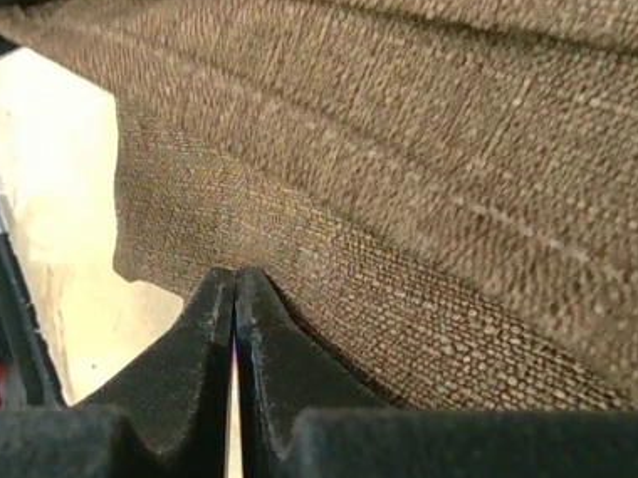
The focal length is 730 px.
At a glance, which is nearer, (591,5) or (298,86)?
(591,5)

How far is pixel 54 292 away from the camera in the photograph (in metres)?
0.33

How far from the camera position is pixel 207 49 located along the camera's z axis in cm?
12.7

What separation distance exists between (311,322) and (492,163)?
0.04 meters

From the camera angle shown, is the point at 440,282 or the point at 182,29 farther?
the point at 182,29

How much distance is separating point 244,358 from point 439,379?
0.086 ft

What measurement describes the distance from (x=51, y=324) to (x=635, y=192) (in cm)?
31.9

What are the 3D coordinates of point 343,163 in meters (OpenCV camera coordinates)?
(0.003, -0.011, 0.105)

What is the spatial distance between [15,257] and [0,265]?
0.02 m

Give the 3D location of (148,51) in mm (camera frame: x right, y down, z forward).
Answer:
(-33, -36, 137)

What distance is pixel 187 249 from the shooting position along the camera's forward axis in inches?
6.13

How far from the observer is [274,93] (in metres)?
0.12

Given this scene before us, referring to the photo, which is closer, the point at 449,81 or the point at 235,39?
the point at 449,81

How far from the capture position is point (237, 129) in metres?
0.12

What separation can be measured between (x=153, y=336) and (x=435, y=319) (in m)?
0.14

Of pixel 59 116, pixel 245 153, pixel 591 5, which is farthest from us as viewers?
pixel 59 116

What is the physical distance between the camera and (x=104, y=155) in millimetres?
245

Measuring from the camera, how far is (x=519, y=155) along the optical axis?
8.5 centimetres

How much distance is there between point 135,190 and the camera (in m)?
0.17

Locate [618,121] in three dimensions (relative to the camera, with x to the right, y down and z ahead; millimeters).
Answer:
(30, -12, 77)

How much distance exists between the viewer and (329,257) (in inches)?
4.56

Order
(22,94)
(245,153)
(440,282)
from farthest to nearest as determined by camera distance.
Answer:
(22,94), (245,153), (440,282)

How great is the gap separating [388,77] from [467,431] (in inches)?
2.82
